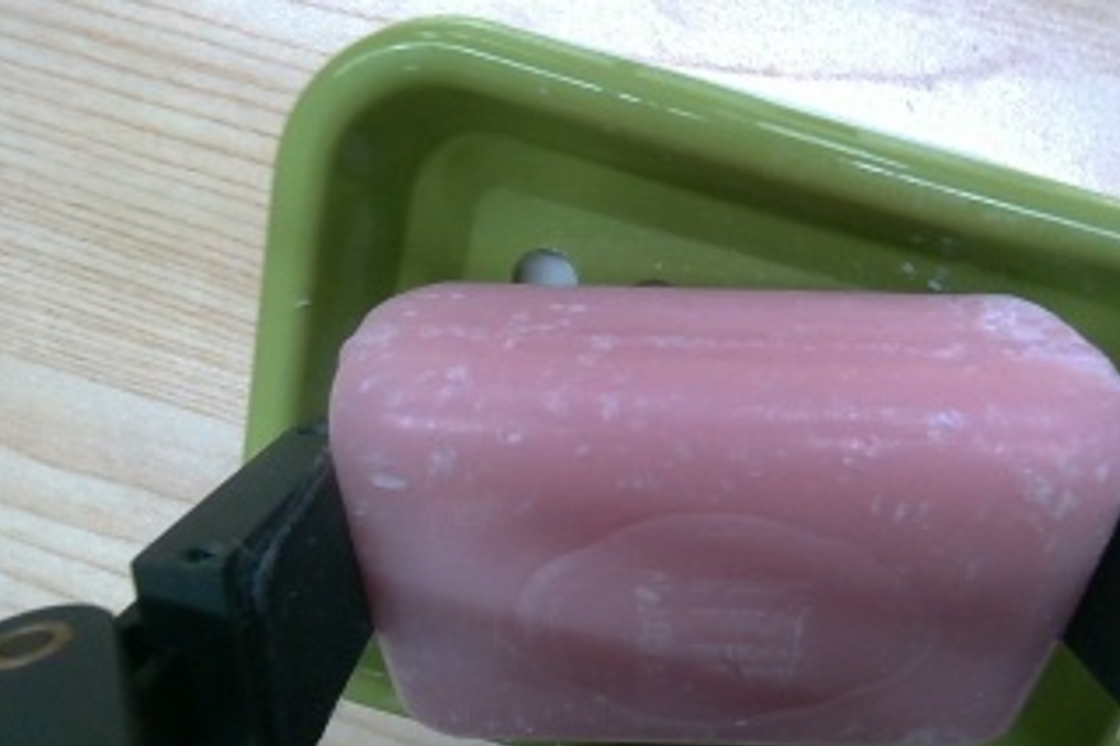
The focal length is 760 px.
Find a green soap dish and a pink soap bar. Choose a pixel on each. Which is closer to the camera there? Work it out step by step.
Green soap dish: pixel (484, 145), depth ≈ 10.4 cm
Pink soap bar: pixel (736, 509), depth ≈ 6.9 cm
Compare the depths: 6.9 < 10.4
Closer to the camera: pink soap bar
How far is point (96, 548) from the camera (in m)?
0.147
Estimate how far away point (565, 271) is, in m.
0.116
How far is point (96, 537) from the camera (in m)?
0.146
